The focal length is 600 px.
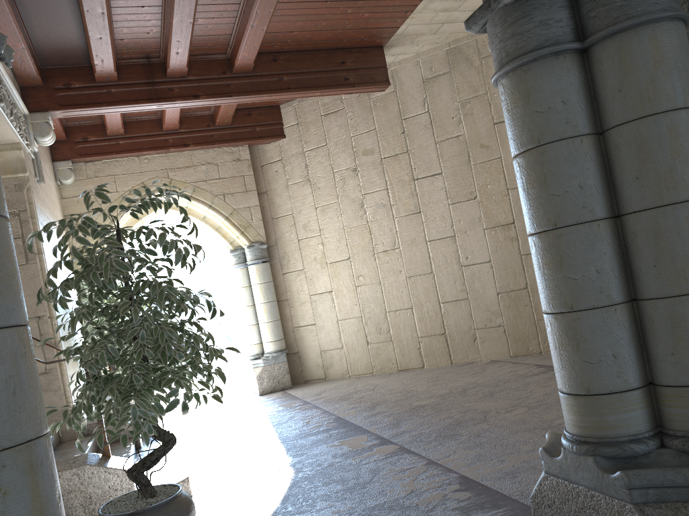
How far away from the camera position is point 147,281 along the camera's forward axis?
7.69 feet

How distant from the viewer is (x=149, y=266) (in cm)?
256

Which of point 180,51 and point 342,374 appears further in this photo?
point 342,374

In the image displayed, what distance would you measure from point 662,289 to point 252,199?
234 inches

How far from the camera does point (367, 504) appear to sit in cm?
278

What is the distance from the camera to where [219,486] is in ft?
11.6

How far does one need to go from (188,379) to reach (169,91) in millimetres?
3700

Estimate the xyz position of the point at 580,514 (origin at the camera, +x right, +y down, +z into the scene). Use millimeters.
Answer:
(677, 658, 1712)

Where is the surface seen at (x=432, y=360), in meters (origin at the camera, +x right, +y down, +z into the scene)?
(0.96, 0.82, 6.52)

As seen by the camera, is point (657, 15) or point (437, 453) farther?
point (437, 453)

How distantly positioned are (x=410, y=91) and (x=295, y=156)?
5.07 ft

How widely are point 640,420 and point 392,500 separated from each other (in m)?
1.46

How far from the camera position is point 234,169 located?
7024 millimetres

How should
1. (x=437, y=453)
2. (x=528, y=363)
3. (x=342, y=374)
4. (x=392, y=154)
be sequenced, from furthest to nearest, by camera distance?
1. (x=342, y=374)
2. (x=392, y=154)
3. (x=528, y=363)
4. (x=437, y=453)

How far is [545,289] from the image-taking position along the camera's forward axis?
5.56 ft

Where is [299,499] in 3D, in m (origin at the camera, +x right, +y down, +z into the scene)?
(-0.23, 1.09, 3.04)

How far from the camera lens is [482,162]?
613 centimetres

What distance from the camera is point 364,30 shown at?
5.50m

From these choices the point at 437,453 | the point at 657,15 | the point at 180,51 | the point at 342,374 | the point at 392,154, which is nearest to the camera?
the point at 657,15

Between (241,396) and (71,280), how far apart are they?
16.7 ft

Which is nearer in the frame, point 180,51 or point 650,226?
point 650,226

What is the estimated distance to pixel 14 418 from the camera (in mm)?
1166

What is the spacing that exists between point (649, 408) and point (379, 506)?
1467 mm
